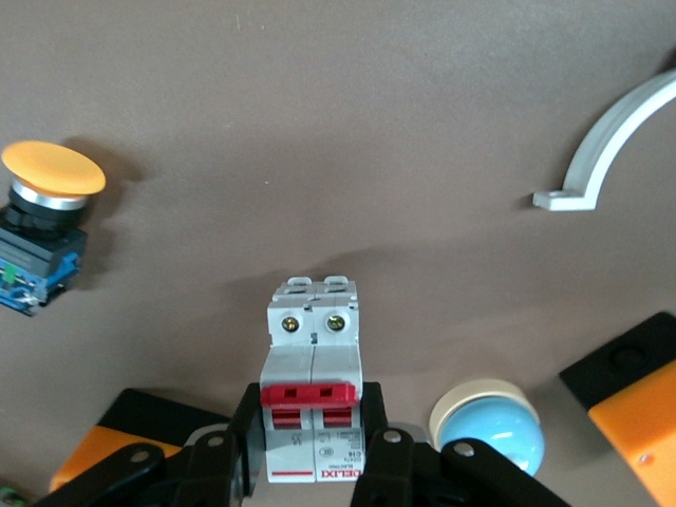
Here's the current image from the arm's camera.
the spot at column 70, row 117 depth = 0.195 m.
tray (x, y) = Not found.
